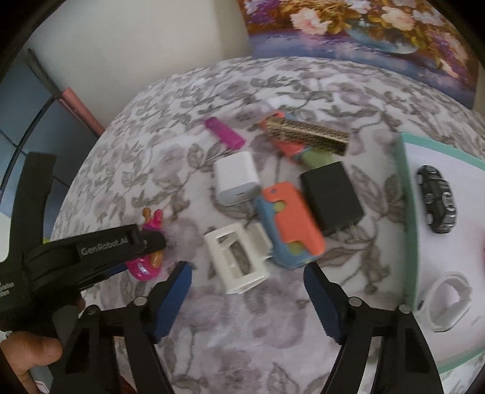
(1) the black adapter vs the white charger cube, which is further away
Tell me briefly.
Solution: Probably the white charger cube.
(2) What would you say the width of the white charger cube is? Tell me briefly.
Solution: The white charger cube: about 0.041 m.
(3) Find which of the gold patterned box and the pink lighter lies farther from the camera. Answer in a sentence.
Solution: The pink lighter sits farther back.
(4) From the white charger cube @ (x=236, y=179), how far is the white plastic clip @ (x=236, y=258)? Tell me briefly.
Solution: About 0.070 m apart.
